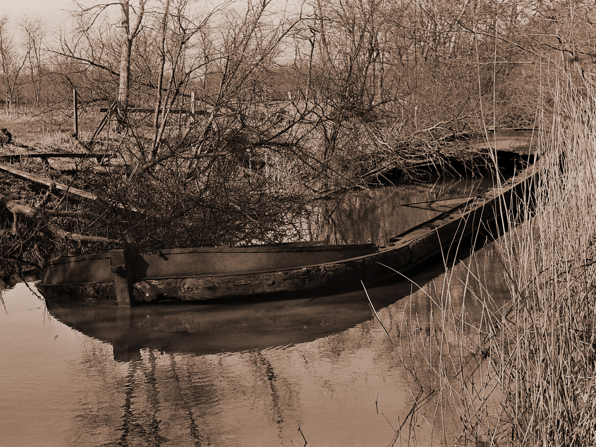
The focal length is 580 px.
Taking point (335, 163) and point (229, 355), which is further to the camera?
point (335, 163)

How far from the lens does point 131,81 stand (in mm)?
9473

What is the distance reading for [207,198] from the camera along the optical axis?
738cm

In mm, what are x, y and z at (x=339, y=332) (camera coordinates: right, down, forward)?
(420, 1109, 5925)

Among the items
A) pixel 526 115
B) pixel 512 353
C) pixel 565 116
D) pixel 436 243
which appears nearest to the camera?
pixel 512 353

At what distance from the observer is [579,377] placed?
102 inches

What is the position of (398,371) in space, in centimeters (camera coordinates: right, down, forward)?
(83, 122, 480)

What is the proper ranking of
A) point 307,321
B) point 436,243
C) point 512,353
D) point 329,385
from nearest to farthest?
point 512,353 → point 329,385 → point 307,321 → point 436,243

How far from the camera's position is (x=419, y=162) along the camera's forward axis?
16.0 m

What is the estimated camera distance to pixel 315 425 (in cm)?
392

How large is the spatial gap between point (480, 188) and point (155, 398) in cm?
1418

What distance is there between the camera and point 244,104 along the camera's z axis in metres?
8.33

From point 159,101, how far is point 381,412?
541cm

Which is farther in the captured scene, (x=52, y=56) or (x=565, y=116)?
(x=52, y=56)

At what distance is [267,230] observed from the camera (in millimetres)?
8071

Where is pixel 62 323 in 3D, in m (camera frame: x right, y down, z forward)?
(-2.65, 1.12, 6.46)

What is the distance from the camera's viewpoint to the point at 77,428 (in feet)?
12.9

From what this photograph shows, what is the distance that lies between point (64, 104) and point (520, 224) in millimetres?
19176

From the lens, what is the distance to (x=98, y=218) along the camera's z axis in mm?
7305

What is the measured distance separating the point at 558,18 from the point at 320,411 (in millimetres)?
7377

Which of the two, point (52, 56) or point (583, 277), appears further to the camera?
point (52, 56)

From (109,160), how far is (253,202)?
81.0 inches

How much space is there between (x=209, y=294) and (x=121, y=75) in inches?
201
